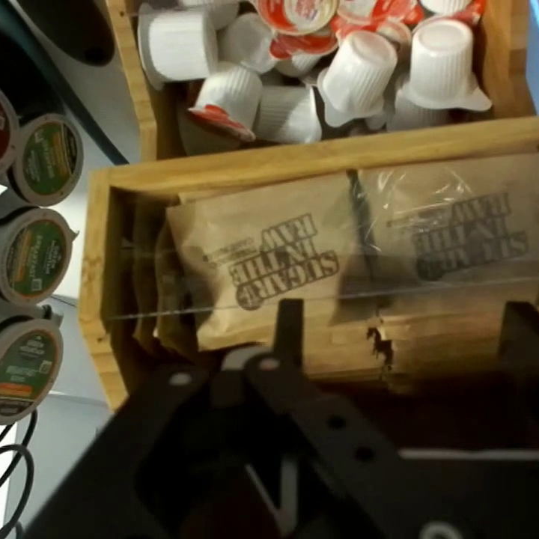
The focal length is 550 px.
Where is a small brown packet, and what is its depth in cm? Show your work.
Pixel: (266, 238)
Opposite edges: (187, 279), (360, 243)
Apparent size = sqrt((360 - 187)**2 + (279 - 243)**2) = 177 px
Actual size ~ 5.8 cm
Distance = focal length * actual size / apparent size = 550 * 5.8 / 177 = 18.0 cm
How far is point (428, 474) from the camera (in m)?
0.088
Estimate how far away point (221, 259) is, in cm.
18.0
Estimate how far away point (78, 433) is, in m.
0.649
